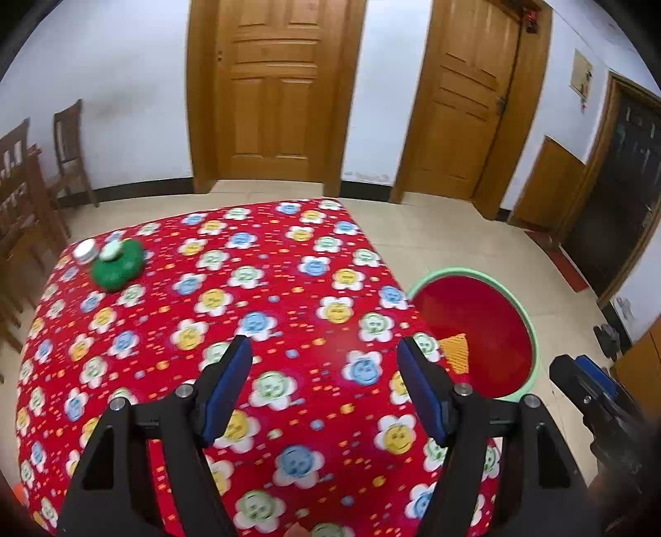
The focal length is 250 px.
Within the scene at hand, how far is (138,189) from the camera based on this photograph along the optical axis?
1.397 m

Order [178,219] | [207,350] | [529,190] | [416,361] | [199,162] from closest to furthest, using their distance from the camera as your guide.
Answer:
1. [416,361]
2. [207,350]
3. [178,219]
4. [199,162]
5. [529,190]

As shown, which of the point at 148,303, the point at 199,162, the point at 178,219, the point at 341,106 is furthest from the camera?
the point at 199,162

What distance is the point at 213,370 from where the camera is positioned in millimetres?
83

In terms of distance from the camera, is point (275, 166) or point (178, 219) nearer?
point (178, 219)

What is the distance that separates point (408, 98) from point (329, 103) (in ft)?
1.605

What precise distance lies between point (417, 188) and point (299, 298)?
184.6cm

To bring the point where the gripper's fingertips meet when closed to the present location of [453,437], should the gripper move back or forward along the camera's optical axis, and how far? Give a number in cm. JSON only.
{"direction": "back", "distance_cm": 7.3}

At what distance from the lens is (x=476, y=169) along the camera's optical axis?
1725 mm

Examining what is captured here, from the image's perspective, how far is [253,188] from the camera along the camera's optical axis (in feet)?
5.272

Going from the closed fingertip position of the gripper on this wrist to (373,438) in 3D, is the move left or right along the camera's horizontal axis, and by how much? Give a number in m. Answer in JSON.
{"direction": "right", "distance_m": 0.039}

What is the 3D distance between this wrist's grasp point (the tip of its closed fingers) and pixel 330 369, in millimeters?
108

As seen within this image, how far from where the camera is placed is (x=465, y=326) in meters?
0.442

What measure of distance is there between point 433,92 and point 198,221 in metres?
1.717

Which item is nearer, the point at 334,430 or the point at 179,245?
the point at 334,430

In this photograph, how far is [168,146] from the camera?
1.241 meters

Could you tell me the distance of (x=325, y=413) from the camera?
0.633 feet

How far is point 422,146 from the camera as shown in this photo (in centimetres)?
158.2

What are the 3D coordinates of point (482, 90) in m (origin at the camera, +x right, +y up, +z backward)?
(1.133, 1.340, -1.236)

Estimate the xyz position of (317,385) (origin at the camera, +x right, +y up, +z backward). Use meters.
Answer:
(-0.009, -0.100, -0.212)

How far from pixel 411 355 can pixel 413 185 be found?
1957mm

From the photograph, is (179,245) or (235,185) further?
(235,185)

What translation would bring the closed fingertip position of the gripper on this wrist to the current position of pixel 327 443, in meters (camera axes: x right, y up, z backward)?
(0.000, -0.103, -0.042)

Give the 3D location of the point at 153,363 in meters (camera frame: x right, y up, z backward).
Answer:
(-0.174, -0.090, -0.197)

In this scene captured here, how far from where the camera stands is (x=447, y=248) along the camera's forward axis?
1.385 metres

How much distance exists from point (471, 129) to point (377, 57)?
0.963 m

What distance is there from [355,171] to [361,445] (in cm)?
154.3
